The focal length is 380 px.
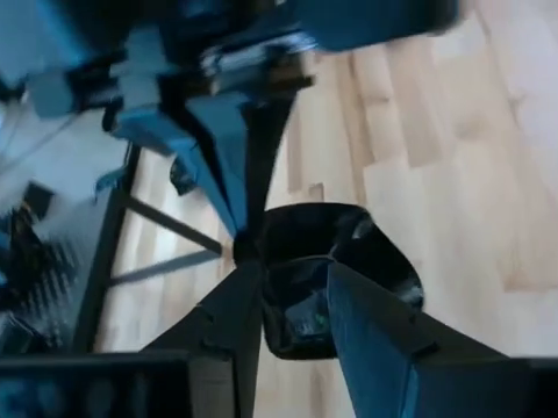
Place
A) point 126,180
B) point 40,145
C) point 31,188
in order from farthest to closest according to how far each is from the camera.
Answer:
point 40,145
point 31,188
point 126,180

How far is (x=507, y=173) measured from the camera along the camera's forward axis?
0.964ft

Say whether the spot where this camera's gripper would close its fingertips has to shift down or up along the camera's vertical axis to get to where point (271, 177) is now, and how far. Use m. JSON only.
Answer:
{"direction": "up", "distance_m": 0.035}

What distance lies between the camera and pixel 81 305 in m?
0.28

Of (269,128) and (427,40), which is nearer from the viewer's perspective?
(269,128)

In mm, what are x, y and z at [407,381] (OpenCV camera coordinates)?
(21, 28, 61)

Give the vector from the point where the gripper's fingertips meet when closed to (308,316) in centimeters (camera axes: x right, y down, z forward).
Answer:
(0.7, 2.4, 4.6)

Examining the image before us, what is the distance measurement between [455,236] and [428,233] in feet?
0.07

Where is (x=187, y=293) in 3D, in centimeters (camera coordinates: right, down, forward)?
(-10.8, 10.0, 44.1)

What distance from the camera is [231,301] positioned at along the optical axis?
0.257 ft

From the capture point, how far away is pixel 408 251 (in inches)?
12.25

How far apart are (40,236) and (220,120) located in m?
0.34

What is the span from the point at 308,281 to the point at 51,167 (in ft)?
13.03

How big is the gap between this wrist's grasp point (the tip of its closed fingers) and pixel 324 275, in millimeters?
72

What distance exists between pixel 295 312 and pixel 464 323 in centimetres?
16.7

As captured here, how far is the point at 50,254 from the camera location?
34.6cm

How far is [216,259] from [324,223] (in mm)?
261

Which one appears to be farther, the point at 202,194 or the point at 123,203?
the point at 202,194

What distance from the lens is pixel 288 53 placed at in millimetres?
137

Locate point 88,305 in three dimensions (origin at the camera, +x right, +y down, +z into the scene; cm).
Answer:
(-14.6, 7.5, 28.1)

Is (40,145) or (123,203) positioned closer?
(123,203)

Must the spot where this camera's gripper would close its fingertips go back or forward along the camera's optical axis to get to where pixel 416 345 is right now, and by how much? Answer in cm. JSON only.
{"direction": "back", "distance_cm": 4.7}

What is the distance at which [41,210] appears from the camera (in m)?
3.08

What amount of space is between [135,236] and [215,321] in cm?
53.5

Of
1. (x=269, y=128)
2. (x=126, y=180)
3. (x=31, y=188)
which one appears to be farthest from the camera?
(x=31, y=188)

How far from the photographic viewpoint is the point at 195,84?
0.503 ft

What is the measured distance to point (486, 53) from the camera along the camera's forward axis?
349 millimetres
